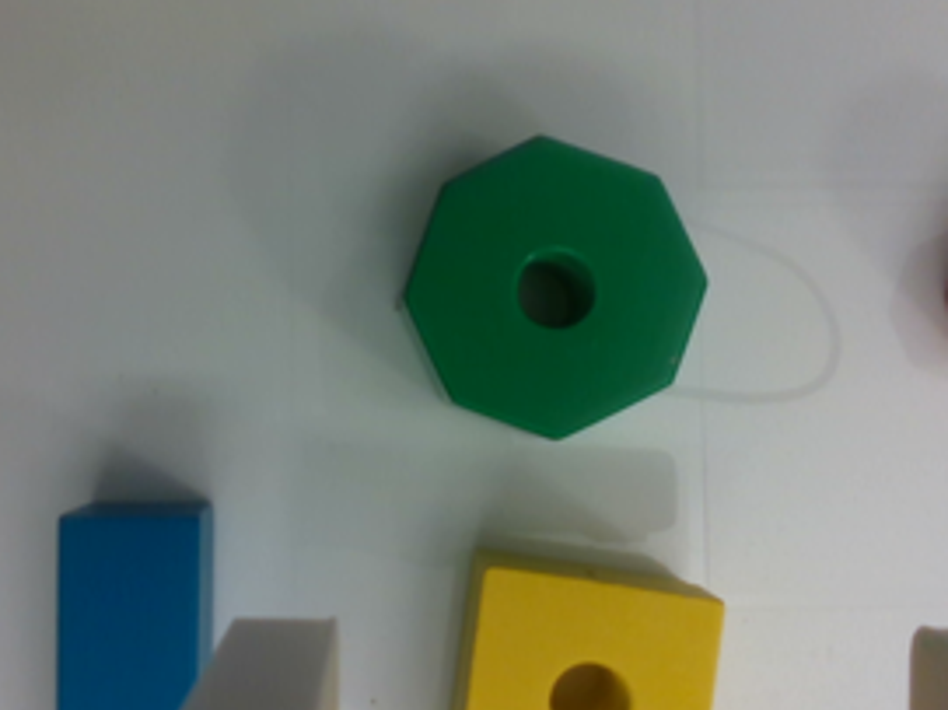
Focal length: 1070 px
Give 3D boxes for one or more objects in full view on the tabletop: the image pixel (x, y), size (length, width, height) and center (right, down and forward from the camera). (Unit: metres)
- green octagonal block: [554, 288], [0.058, 0.058, 0.030], [0.015, -0.014, 0.240] m

